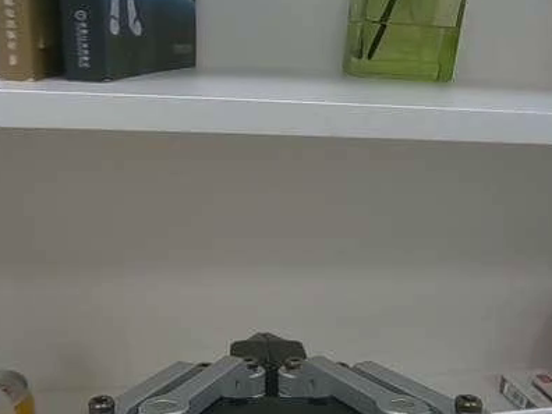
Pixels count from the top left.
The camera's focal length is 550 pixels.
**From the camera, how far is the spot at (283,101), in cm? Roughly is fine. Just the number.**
28

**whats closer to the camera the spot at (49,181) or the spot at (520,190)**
spot at (49,181)

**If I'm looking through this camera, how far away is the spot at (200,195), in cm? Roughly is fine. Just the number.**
53

